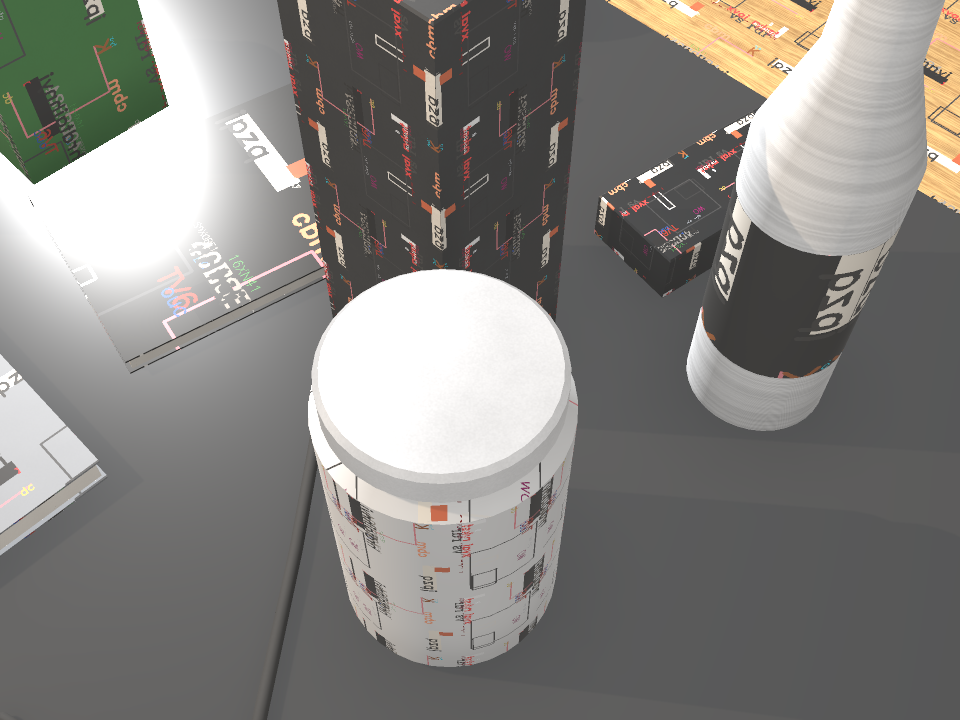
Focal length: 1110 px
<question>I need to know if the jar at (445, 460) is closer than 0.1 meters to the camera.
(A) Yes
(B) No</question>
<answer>B</answer>
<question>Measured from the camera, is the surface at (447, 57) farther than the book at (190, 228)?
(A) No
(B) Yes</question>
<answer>A</answer>
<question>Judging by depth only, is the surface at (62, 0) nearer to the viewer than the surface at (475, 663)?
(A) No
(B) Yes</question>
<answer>A</answer>
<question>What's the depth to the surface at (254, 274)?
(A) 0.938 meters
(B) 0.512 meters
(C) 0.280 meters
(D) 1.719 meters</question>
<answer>B</answer>
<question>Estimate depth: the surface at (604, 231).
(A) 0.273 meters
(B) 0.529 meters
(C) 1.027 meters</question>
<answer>B</answer>
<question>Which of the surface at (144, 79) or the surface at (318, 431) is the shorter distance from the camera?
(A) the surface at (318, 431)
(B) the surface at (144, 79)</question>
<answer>A</answer>
